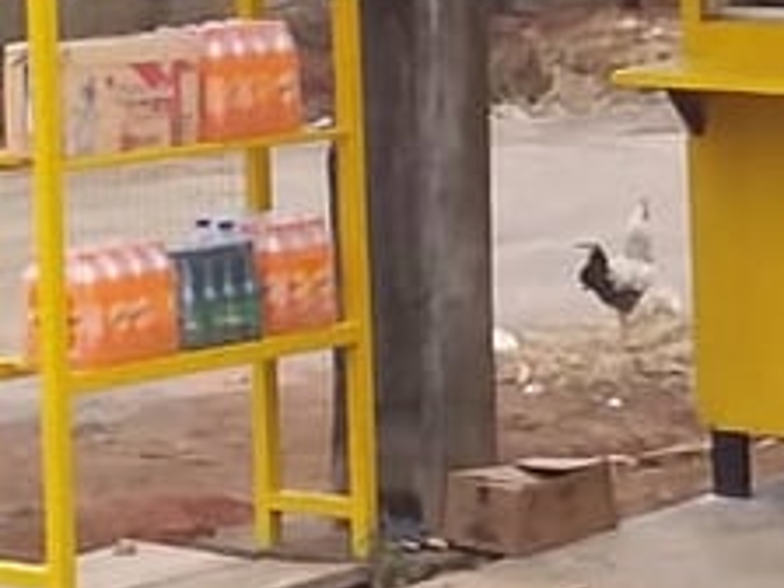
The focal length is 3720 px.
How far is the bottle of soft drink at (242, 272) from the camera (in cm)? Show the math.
Edges: (236, 220), (251, 340)
Physical size ~ 26.6 cm
Size in the image = sqrt((251 - 236)**2 + (340 - 220)**2) = 121 px
Depth = focal length * physical size / size in the image = 3720 * 26.6 / 121 = 817.8 cm
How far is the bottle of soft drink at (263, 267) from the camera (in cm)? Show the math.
Edges: (272, 214), (262, 332)
Physical size ~ 26.4 cm
Size in the image = sqrt((272 - 262)**2 + (332 - 214)**2) = 118 px
Depth = focal length * physical size / size in the image = 3720 * 26.4 / 118 = 832.3 cm
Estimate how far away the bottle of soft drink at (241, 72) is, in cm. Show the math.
Edges: (245, 19), (244, 140)
Physical size ~ 26.7 cm
Size in the image = sqrt((245 - 244)**2 + (140 - 19)**2) = 121 px
Depth = focal length * physical size / size in the image = 3720 * 26.7 / 121 = 820.9 cm
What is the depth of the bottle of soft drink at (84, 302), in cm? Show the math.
Edges: (84, 249), (89, 370)
Physical size ~ 25.9 cm
Size in the image = sqrt((89 - 84)**2 + (370 - 249)**2) = 121 px
Depth = focal length * physical size / size in the image = 3720 * 25.9 / 121 = 796.3 cm
